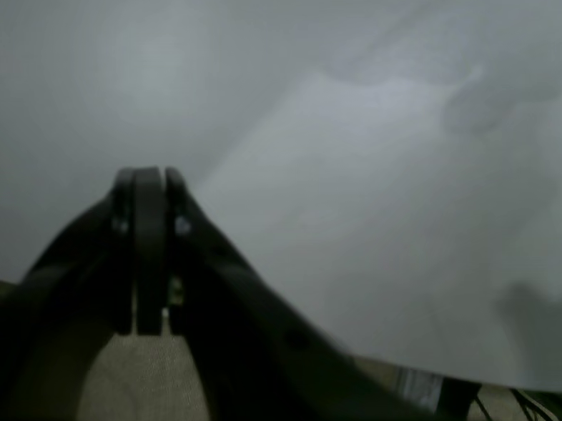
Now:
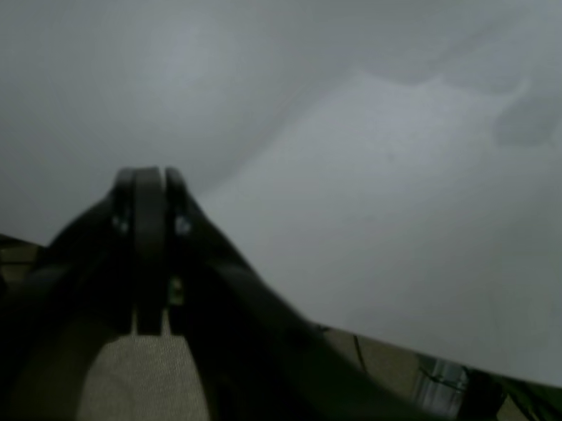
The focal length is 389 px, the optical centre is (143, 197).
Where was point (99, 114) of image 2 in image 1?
[29, 138]
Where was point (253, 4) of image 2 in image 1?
[170, 16]
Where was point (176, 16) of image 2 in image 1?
[96, 32]
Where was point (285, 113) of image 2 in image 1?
[210, 126]
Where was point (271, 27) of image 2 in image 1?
[189, 39]
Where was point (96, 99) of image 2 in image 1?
[24, 123]
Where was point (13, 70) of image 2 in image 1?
out of view
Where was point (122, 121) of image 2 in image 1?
[52, 144]
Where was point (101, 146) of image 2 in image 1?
[33, 171]
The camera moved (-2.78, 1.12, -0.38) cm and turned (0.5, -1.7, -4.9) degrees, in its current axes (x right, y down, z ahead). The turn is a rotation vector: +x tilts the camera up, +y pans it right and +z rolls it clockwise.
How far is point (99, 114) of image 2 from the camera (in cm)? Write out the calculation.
In image 1: (29, 138)
Lens distortion: small
Corrected for the turn = (29, 138) rotated by (-0.5, 1.7, 4.9) degrees = (47, 133)
Parallax in x = 47 - 99 = -52 px
Pixels from centre = 47 - 143 = -96 px
Depth = (focal length * move right - pixels from centre * move ahead) / parallax = (389 * (-2.78) - (-96) * (-0.38)) / (-52) = (-1081.42 - 36.48) / (-52) = -1117.9 / (-52) = 21.5 cm
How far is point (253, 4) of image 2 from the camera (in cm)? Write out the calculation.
In image 1: (170, 16)
Lens distortion: small
Corrected for the turn = (170, 16) rotated by (-0.5, 1.7, 4.9) degrees = (197, 23)
Parallax in x = 197 - 253 = -56 px
Pixels from centre = 197 - 143 = 54 px
Depth = (focal length * move right - pixels from centre * move ahead) / parallax = (389 * (-2.78) - 54 * (-0.38)) / (-56) = (-1081.42 - (-20.52)) / (-56) = -1060.9 / (-56) = 18.9 cm
